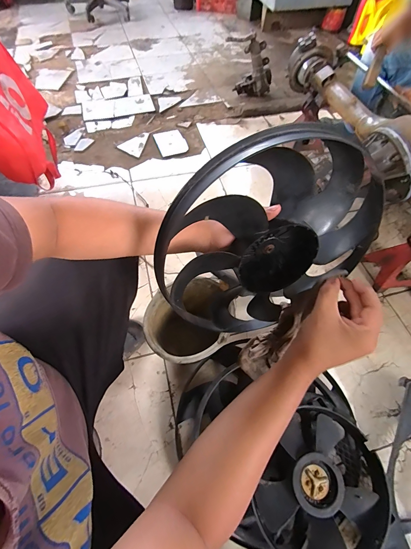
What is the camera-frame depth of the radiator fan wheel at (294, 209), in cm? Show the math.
Edges: (161, 295), (371, 158)
Physical size across the view ≈ 40.2 cm
Size in pixels = √((371 − 161)² + (295 − 158)²) = 251 px
Focal length ≈ 280 px
Depth = focal length × physical size ÷ size in pixels = 280 × 40.2 ÷ 251 = 44.8 cm
